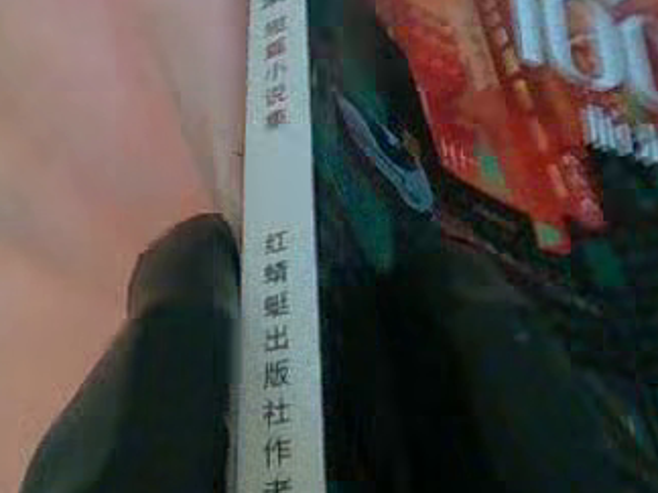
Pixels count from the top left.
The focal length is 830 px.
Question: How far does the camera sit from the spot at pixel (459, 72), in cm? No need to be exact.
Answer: 14 cm

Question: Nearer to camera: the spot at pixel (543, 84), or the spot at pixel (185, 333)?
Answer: the spot at pixel (185, 333)

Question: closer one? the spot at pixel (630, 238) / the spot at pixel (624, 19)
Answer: the spot at pixel (630, 238)

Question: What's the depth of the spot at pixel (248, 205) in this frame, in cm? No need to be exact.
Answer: 9 cm

